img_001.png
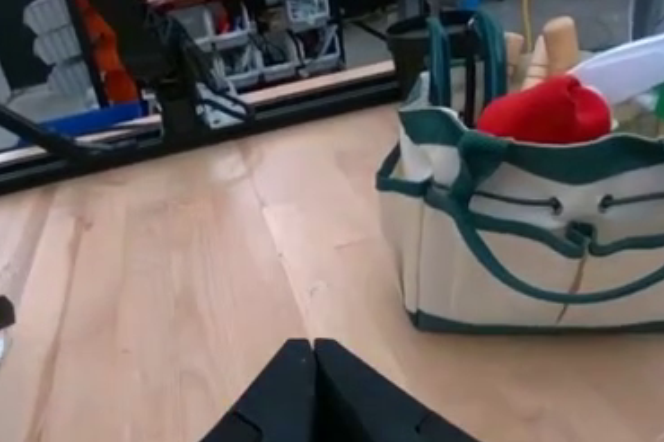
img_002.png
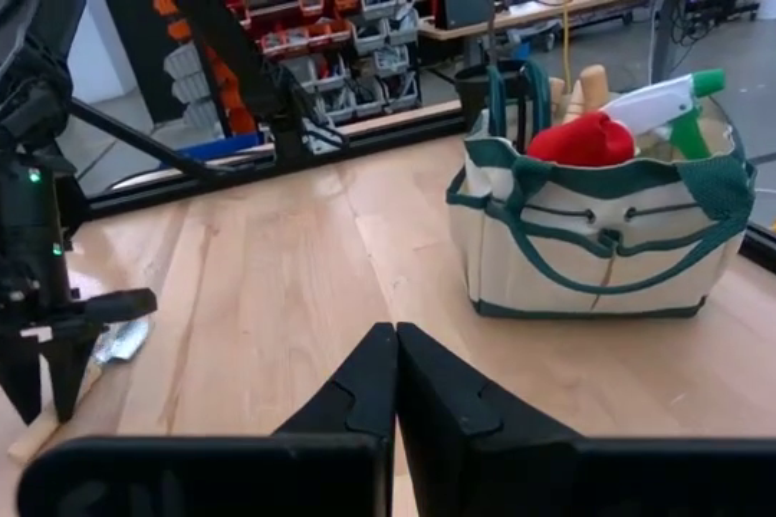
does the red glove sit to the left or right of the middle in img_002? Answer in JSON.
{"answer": "right"}
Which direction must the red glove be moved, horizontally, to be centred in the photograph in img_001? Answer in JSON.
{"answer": "left"}
